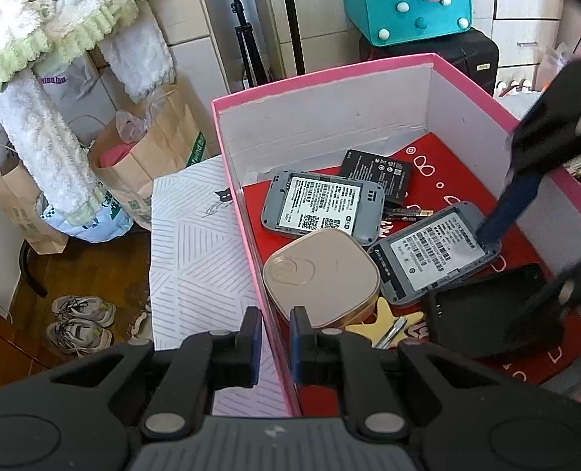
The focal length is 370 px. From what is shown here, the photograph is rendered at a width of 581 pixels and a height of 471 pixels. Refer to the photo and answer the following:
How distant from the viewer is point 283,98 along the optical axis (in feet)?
0.964

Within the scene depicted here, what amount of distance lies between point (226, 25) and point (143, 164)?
0.571 m

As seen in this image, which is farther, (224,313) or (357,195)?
(357,195)

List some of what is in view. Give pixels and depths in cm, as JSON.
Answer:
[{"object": "tan square case", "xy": [321, 277], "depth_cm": 25.6}, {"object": "pink box", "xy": [318, 84], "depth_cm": 29.2}, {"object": "grey case", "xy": [433, 251], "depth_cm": 26.7}]

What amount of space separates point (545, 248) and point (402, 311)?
0.119 metres

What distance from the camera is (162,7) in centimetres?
85.8

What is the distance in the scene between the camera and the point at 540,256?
23.6cm

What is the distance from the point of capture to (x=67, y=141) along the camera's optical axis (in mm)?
596

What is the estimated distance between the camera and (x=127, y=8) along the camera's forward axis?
0.648 m

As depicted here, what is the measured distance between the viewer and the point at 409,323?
0.241 metres

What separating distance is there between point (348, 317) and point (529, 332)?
0.382 feet

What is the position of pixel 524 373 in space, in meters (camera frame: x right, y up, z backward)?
(0.152, -0.089, -0.196)

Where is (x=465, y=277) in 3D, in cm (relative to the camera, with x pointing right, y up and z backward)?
(12.6, -3.0, -24.8)

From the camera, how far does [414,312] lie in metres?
0.249

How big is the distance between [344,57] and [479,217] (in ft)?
2.837

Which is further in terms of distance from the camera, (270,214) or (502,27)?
(502,27)

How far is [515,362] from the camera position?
0.201 m
